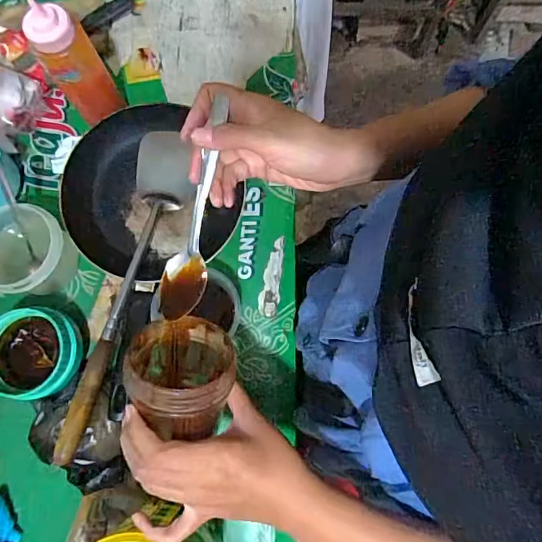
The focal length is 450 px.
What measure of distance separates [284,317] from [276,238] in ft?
0.347

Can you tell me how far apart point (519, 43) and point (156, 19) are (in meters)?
1.476

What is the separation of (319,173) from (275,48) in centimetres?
40.3

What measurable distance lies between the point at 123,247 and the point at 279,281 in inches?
8.24

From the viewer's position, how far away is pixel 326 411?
0.463 m

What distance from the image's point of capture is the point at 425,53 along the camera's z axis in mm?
1606

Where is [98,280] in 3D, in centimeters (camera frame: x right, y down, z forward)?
(-23.0, 0.9, 60.3)

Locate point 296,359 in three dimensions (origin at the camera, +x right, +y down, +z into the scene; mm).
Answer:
(31, 104, 559)

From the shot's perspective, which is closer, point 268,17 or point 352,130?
point 352,130

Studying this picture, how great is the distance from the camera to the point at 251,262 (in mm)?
600

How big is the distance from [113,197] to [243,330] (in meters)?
0.251

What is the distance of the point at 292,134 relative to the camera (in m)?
0.333

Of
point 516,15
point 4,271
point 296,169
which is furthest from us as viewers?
point 516,15

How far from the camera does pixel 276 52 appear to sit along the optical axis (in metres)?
0.657

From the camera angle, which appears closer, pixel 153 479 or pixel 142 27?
pixel 153 479

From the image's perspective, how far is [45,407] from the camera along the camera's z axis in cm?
53.1

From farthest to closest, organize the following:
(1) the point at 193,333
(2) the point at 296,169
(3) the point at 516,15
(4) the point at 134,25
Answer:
(3) the point at 516,15
(4) the point at 134,25
(1) the point at 193,333
(2) the point at 296,169

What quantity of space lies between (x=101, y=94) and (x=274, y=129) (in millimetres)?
323

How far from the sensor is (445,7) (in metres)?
1.478

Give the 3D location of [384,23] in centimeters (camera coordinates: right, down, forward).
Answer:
(39.2, -86.1, 151.1)

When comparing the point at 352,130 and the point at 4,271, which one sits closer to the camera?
the point at 352,130

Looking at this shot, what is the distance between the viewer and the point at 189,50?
26.00 inches

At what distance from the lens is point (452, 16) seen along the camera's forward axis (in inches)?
59.79
